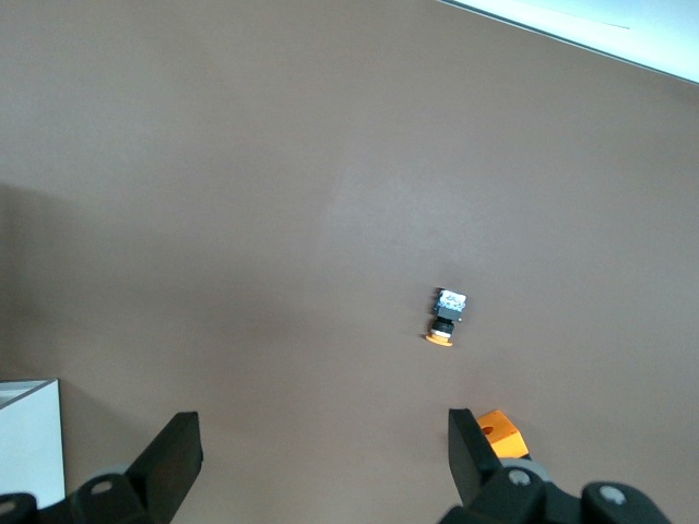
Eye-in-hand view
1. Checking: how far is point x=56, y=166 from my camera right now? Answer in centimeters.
58.4 centimeters
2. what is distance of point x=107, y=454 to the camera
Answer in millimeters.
617 millimeters
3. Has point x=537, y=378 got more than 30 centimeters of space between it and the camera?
yes
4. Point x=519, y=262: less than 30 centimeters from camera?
no
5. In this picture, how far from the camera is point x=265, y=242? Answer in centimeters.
60.3 centimeters
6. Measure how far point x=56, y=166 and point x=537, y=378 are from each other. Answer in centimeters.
75.9 centimeters
